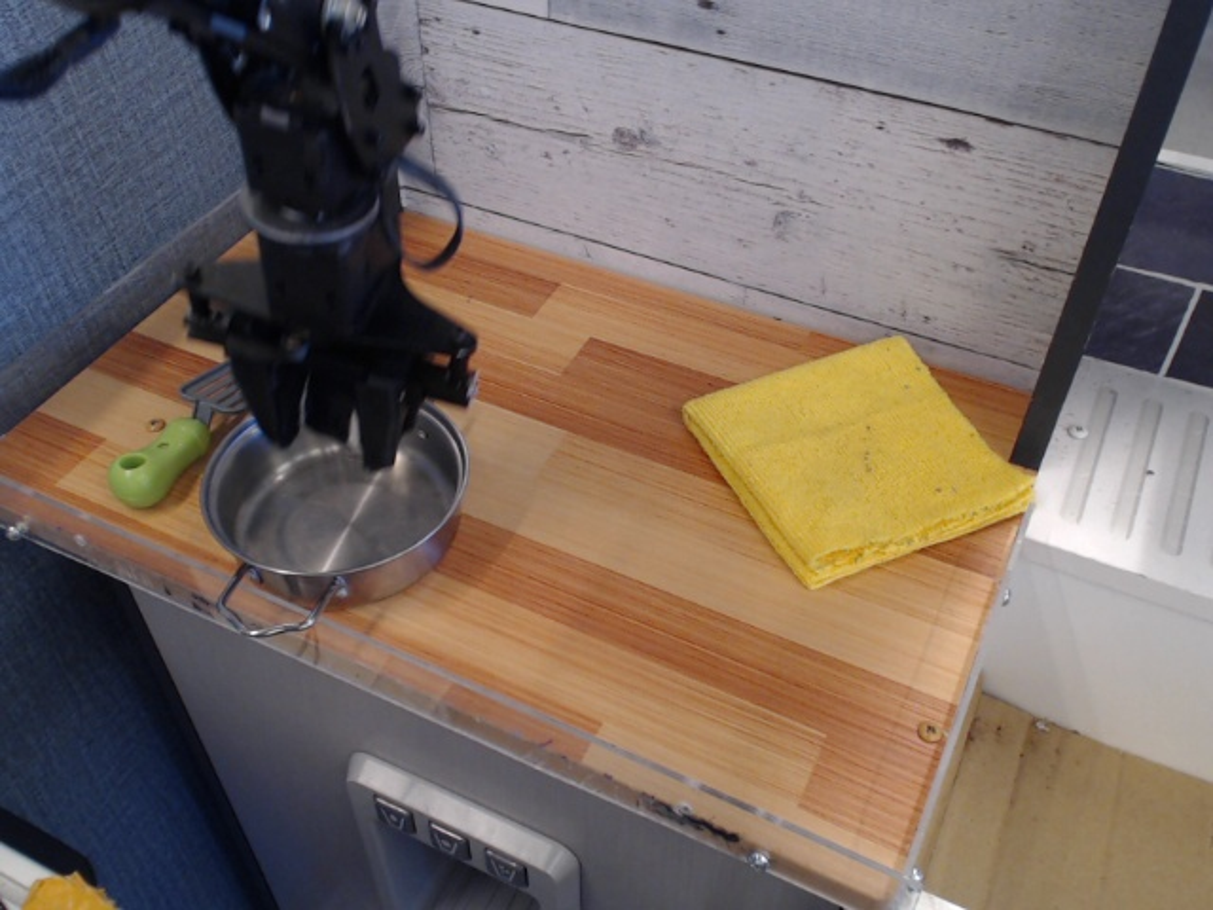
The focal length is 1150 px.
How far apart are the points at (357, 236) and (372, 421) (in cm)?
7.6
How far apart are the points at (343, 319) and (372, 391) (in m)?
0.028
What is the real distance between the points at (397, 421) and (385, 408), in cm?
0.7
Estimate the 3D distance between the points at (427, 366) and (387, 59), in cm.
10.8
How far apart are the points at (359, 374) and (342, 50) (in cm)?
12.9
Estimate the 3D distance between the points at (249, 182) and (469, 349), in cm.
8.3
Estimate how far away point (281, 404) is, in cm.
40.9
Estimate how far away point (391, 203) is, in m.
0.374
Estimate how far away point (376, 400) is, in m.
0.384
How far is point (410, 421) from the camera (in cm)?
42.5
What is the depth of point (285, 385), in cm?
40.7
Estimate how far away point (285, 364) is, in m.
0.403
